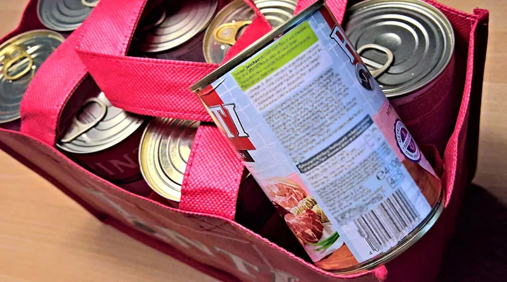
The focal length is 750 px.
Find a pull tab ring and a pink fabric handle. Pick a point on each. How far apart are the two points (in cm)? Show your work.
Pull tab ring: pixel (82, 126), depth ≈ 52.4 cm
Pink fabric handle: pixel (52, 90), depth ≈ 52.2 cm
Difference in the image plane ≈ 3.2 cm
Depth difference = 52.4 - 52.2 = 0.2 cm
Straight-line distance = √(difference in the image plane² + depth difference²) = √(3.2² + 0.2²) = 3.2 cm
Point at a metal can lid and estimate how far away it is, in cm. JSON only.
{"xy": [98, 127], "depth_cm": 52.1}
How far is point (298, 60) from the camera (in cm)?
39.9
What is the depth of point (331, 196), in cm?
42.2
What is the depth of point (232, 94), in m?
0.404
